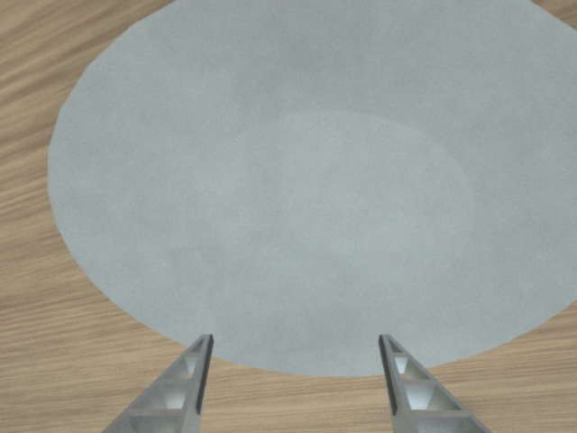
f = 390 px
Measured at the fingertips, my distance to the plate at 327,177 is 0.065 m.
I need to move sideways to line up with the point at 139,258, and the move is 0.077 m left.
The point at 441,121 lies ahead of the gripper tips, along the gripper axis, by 0.043 m.
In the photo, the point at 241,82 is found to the left of the gripper.
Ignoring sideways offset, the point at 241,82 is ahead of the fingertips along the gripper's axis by 0.040 m.
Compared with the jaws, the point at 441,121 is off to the right.
